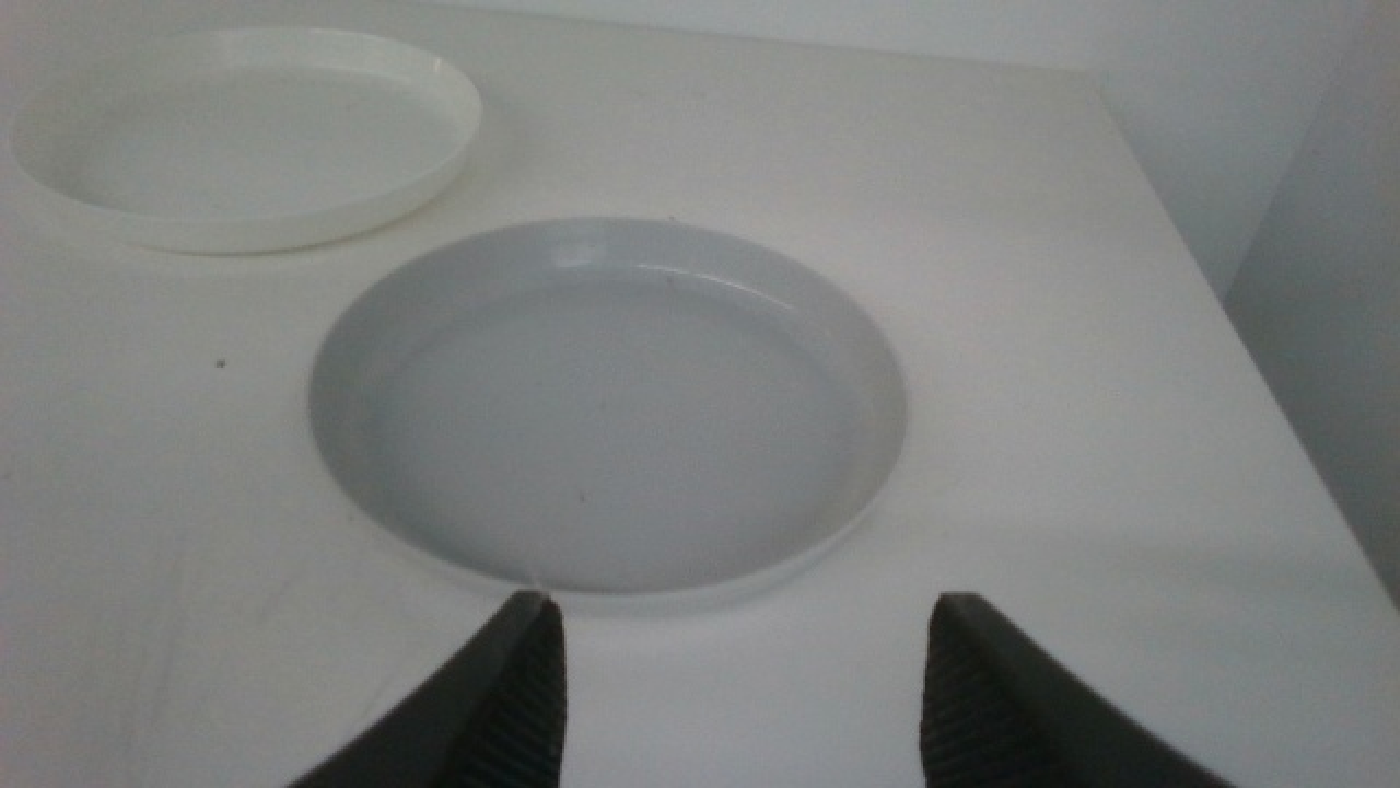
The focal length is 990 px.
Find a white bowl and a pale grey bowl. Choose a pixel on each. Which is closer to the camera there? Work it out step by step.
White bowl: pixel (243, 134), depth ≈ 44.2 cm
Pale grey bowl: pixel (607, 406), depth ≈ 33.1 cm
Compare the depths: 33.1 < 44.2
Closer to the camera: pale grey bowl
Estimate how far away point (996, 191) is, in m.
0.469
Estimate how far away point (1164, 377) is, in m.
0.370
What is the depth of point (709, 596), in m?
0.269
